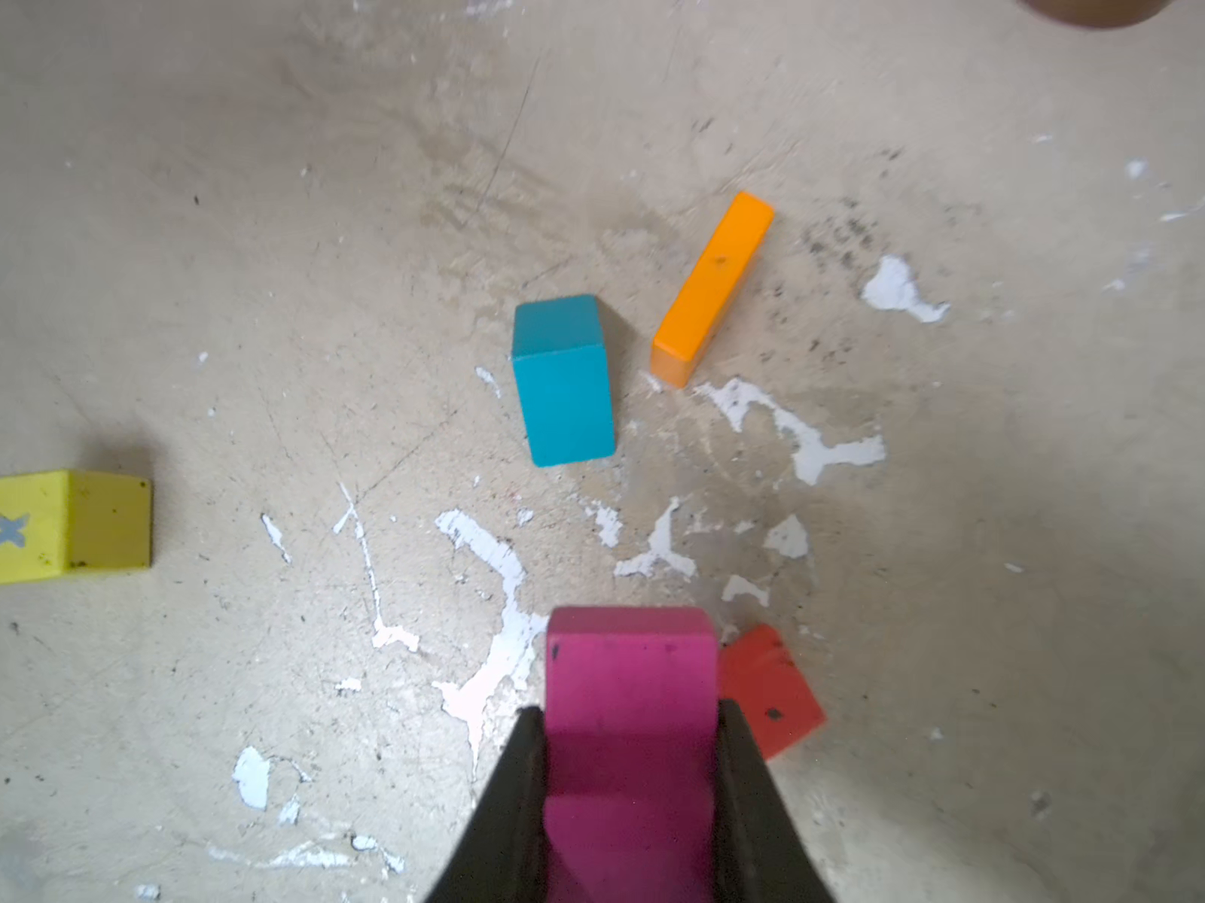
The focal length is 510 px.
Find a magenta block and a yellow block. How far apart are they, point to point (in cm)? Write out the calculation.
Magenta block: at (630, 719), depth: about 8.2 cm
Yellow block: at (53, 521), depth: about 14.8 cm
Gap in the image plane: about 16.8 cm
Depth gap = 14.8 - 8.2 = 6.6 cm
Distance = sqrt(gap in the image plane^2 + depth gap^2) = sqrt(16.8^2 + 6.6^2) = 18.0 cm
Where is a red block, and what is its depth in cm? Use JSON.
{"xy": [761, 679], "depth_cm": 15.6}
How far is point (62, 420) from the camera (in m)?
0.182
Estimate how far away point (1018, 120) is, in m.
0.204
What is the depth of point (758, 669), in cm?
15.7
